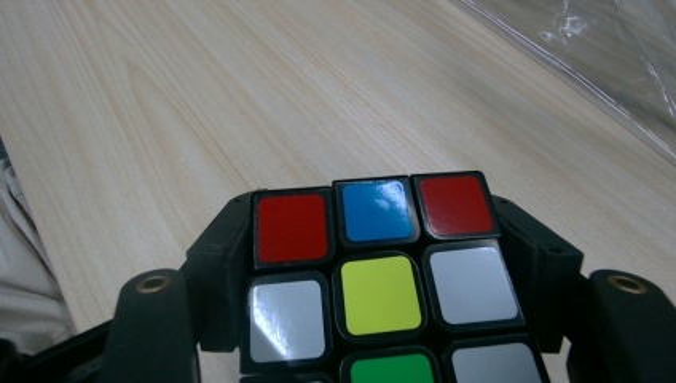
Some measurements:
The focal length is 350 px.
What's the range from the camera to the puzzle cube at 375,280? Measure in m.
Approximately 0.073 metres
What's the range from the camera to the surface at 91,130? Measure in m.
Approximately 0.165 metres
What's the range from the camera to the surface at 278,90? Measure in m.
Approximately 0.174 metres
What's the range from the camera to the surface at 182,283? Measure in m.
Approximately 0.065 metres
